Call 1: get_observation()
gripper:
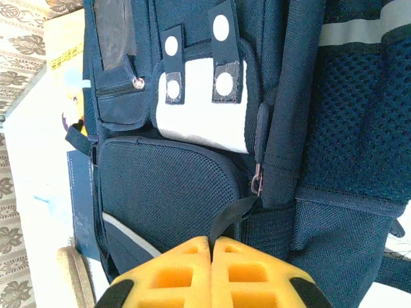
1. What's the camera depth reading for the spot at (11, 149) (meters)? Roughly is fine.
about 0.63 metres
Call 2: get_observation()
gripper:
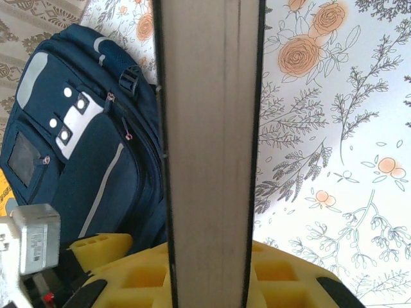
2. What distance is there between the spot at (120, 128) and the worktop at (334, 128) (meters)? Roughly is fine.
about 0.24 metres
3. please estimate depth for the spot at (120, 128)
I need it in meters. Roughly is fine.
about 0.31 metres
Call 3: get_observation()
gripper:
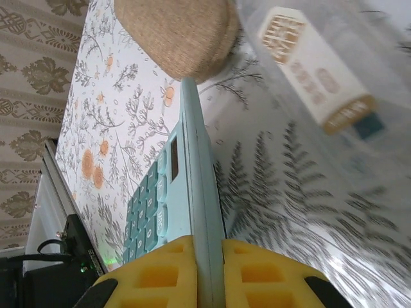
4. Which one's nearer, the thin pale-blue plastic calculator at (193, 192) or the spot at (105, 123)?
the thin pale-blue plastic calculator at (193, 192)
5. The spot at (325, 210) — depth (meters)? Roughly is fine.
about 0.12 metres
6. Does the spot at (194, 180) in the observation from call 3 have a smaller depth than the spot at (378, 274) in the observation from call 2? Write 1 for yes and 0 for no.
1
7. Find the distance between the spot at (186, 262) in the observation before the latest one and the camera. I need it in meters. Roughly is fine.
about 0.05 metres
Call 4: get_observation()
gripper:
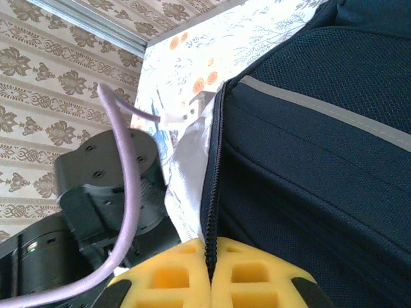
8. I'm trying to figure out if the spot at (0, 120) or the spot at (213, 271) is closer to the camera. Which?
the spot at (213, 271)
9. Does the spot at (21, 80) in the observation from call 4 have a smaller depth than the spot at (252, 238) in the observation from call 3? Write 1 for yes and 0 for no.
0
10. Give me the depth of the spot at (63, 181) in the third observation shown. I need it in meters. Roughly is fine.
about 0.41 metres
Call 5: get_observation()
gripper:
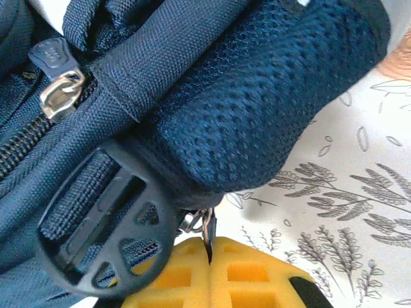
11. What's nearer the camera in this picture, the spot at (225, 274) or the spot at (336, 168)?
the spot at (225, 274)
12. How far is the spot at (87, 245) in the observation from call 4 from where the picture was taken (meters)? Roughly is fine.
about 0.17 metres
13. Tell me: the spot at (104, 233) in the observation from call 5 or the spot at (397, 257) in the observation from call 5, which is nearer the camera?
the spot at (104, 233) in the observation from call 5
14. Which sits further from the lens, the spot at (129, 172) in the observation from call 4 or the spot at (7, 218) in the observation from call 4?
the spot at (7, 218) in the observation from call 4
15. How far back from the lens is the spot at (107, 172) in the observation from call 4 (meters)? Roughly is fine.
about 0.15 metres
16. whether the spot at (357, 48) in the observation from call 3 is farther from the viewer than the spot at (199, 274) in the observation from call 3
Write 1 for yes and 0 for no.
1
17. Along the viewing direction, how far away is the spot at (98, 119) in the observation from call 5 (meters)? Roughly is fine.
about 0.06 metres
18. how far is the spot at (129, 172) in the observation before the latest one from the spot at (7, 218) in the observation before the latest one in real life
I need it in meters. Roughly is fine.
about 0.65 metres
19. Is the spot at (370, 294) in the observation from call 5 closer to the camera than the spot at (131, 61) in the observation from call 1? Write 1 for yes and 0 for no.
1
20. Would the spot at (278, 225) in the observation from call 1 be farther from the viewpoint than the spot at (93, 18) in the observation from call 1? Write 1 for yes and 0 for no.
0
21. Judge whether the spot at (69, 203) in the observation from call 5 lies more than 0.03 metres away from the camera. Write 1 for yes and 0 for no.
1
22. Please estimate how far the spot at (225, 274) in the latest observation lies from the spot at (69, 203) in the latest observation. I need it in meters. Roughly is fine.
about 0.04 metres
